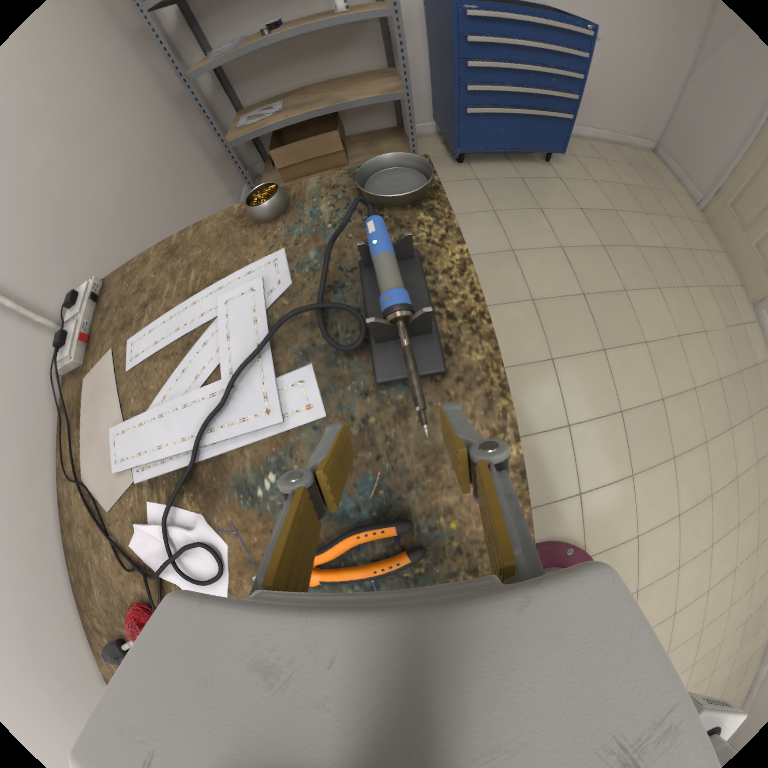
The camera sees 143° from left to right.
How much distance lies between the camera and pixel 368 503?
292 millimetres

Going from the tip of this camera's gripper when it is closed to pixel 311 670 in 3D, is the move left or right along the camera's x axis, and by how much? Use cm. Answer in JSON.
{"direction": "left", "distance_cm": 1.7}

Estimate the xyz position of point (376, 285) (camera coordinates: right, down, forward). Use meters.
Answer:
(-0.009, -0.112, 0.338)

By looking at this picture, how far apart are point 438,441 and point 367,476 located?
3.11 inches

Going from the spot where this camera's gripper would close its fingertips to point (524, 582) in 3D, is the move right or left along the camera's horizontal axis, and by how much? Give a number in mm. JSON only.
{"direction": "right", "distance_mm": 18}

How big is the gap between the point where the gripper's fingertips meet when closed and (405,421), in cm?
14.0

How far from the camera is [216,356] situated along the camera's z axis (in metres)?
0.36

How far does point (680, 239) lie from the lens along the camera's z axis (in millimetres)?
1096

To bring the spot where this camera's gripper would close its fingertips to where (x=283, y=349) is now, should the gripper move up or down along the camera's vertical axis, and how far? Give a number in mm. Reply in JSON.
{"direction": "up", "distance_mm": 75}

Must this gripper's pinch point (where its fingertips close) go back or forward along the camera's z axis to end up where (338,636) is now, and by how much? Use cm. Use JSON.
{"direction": "back", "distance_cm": 13.1}

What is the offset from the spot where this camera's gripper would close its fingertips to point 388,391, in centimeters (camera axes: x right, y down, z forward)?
(-0.2, -2.6, 14.9)

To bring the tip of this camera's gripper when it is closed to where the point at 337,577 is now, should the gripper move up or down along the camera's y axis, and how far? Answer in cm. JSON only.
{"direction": "down", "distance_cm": 15.8}

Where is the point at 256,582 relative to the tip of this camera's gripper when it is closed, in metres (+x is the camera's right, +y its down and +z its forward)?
(-0.046, 0.028, -0.092)

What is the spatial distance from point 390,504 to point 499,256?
124.3cm

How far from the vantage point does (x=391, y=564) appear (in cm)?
25.9

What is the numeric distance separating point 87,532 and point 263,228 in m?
0.63

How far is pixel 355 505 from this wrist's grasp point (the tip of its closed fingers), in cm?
15.6

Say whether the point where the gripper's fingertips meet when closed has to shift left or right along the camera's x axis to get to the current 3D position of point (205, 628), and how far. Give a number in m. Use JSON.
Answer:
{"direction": "left", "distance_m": 0.040}

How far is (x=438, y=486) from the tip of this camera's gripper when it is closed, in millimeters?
143

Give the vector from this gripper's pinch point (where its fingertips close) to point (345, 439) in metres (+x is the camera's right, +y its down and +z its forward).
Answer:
(-0.029, -0.002, 0.008)
